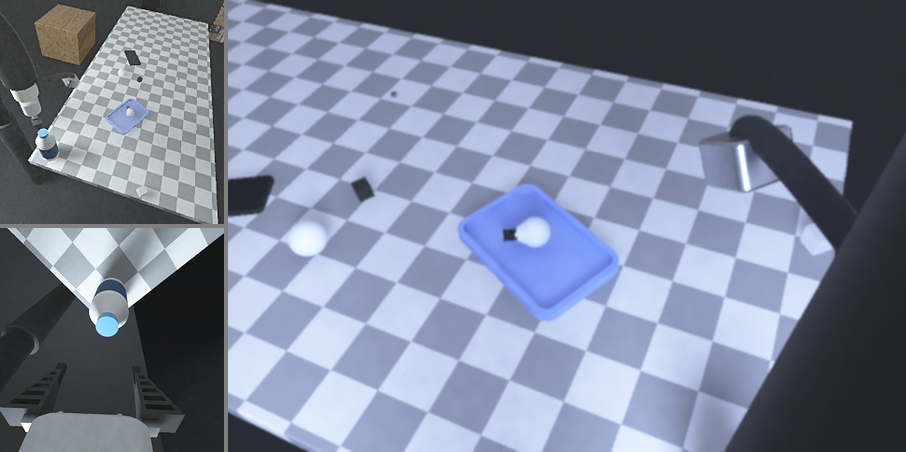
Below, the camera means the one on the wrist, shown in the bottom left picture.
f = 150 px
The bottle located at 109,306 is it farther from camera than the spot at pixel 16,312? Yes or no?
No
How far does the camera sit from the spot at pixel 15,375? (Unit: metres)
1.463
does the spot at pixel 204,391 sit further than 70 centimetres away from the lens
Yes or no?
No
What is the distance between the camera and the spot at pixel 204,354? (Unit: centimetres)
34.8
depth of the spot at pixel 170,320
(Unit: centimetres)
52.5
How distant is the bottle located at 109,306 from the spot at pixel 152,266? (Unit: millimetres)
147
